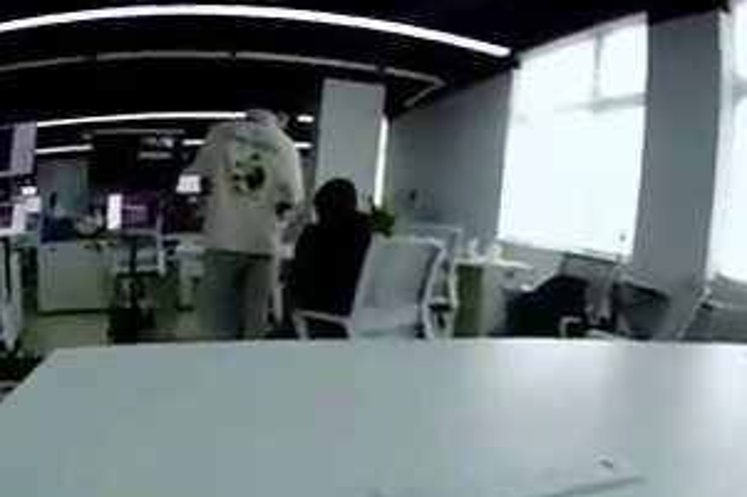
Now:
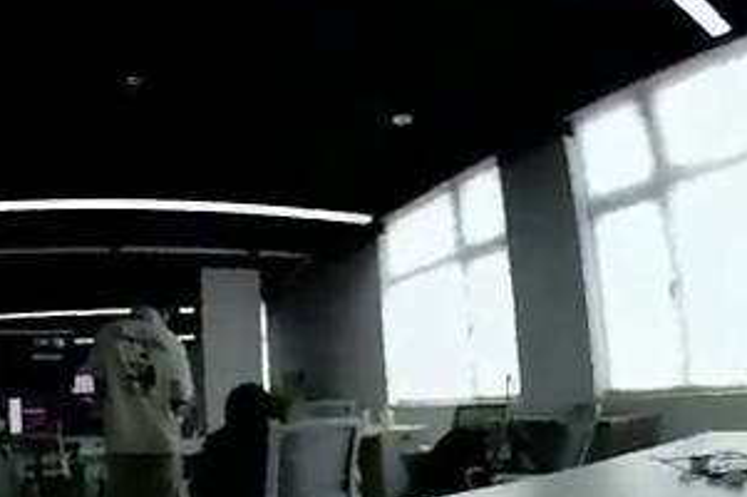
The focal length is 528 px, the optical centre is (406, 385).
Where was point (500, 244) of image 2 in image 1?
[637, 103]
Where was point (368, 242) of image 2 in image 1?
[501, 73]
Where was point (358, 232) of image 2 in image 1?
[492, 62]
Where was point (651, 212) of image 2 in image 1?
out of view
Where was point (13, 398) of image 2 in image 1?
[114, 195]
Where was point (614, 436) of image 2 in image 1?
[714, 321]
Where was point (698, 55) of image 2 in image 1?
out of view
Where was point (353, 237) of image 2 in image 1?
[486, 66]
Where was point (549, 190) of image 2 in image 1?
[696, 62]
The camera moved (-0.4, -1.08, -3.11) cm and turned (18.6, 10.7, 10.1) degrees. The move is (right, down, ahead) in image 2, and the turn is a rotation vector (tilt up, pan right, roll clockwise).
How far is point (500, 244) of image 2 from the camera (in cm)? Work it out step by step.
In image 1: (637, 103)
Lens distortion: too large to triangulate
Depth ≈ 358.8 cm
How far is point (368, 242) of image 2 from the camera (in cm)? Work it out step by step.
In image 1: (501, 73)
Lens distortion: too large to triangulate
Depth ≈ 501.5 cm
